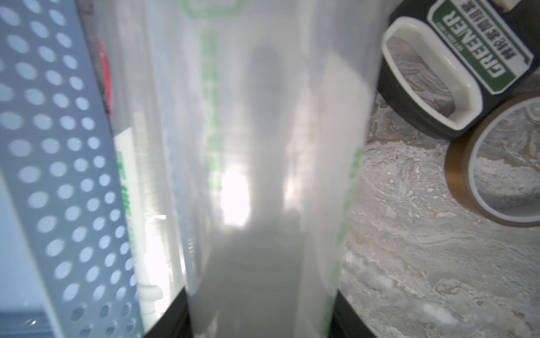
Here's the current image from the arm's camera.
Depth of point (49,225) from the viewer?
It's about 119 mm away.
73 mm — is point (454,75) closer than that to the camera? (yes/no)
no
Quick one: depth of point (216,313)?
About 64 mm from the camera.
